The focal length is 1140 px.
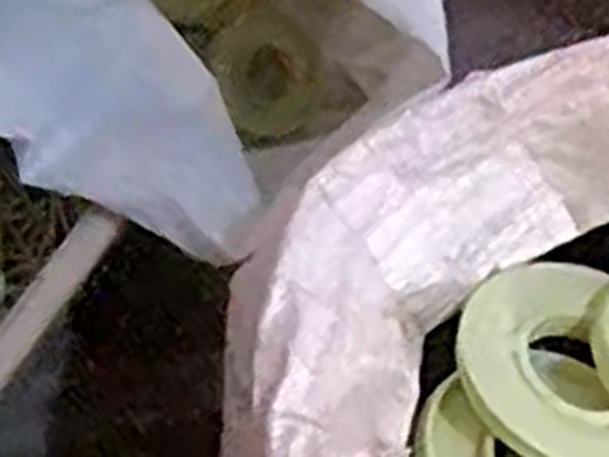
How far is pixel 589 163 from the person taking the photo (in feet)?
2.196

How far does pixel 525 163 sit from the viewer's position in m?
0.681

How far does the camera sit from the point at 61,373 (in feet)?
3.381

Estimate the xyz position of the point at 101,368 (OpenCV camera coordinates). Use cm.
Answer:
(-18.6, 12.9, 104.4)

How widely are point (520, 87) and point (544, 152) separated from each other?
0.151 ft

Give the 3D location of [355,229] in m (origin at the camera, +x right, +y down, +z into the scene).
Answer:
(0.026, 0.000, 0.654)

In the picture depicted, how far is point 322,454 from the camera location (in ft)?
1.828

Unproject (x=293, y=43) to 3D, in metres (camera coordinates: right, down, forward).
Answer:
(-0.013, -0.192, 1.205)

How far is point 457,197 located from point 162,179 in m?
0.262

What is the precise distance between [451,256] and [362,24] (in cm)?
56.8

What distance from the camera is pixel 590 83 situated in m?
0.641

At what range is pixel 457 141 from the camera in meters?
0.650

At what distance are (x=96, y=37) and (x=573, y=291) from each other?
0.373 metres

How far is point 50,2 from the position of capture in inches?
31.95

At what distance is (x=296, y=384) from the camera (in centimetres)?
58.0

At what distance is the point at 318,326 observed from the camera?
0.602m
